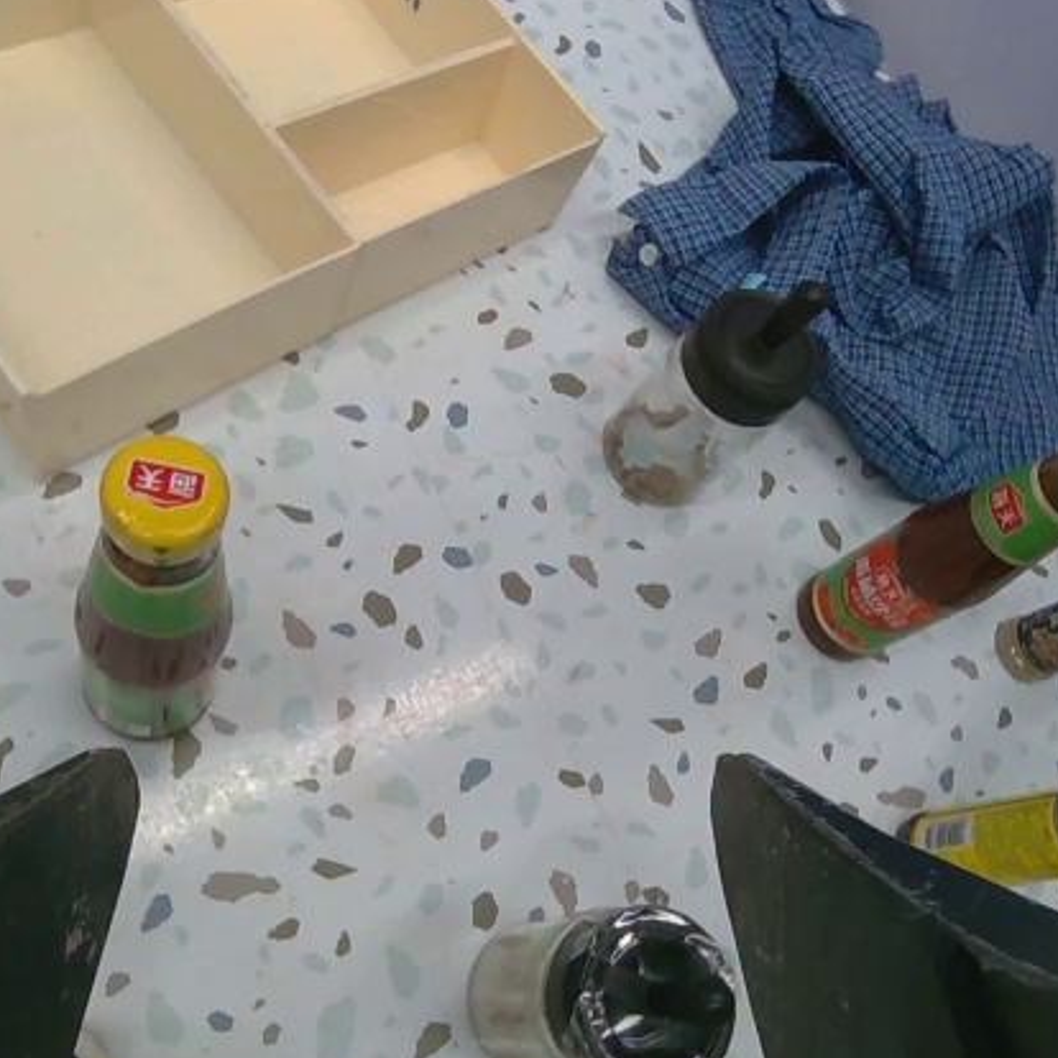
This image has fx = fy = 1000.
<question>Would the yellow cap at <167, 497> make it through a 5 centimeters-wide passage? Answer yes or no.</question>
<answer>Yes.</answer>
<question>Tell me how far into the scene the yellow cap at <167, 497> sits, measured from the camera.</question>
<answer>25.8 centimeters.</answer>
